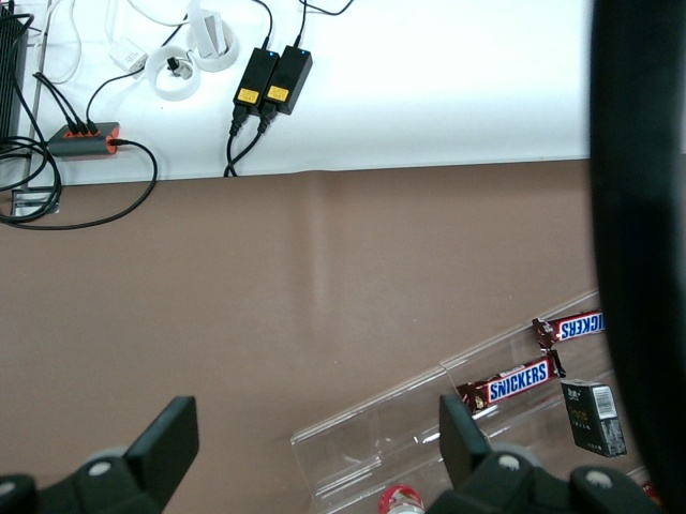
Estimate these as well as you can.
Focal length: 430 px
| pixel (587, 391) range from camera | 44 cm. |
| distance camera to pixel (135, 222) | 65 cm. |
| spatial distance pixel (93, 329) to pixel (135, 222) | 17 cm. |
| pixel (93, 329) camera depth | 59 cm. |
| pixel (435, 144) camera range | 68 cm. |
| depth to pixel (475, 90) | 68 cm. |
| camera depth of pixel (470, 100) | 67 cm. |
